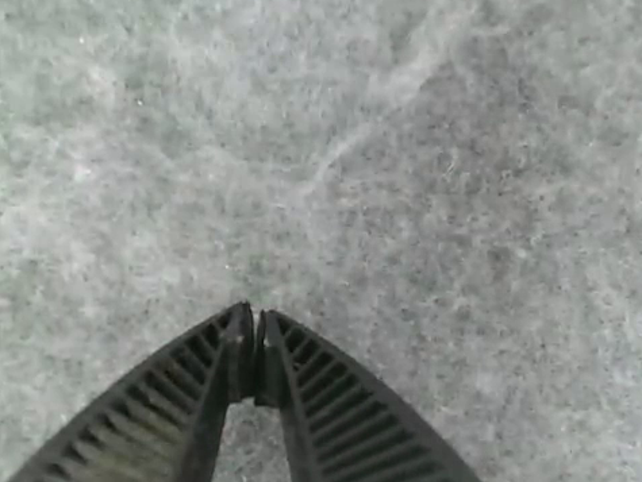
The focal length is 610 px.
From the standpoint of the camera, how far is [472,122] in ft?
0.51

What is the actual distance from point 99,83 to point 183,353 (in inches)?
2.67

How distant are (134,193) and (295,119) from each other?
42 mm

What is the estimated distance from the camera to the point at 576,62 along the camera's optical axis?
161 millimetres

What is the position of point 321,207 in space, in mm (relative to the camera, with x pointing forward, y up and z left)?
(147, 8, 0)

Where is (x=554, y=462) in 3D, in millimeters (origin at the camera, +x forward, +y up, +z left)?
(155, -53, -56)

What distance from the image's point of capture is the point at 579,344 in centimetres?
15.7

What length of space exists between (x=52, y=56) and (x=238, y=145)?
0.05m

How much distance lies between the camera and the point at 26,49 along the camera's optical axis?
0.443ft

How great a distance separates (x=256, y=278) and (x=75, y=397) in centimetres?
4.8

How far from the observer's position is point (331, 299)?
14.6 cm

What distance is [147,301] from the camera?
0.14 metres

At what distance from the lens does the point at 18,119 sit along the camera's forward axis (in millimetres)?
134

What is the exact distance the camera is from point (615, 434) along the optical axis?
158 mm

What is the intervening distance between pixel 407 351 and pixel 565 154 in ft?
0.21

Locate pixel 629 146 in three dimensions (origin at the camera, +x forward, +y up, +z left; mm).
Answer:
(163, 24, -79)

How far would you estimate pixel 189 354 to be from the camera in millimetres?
111

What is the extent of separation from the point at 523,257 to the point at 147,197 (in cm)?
9.2
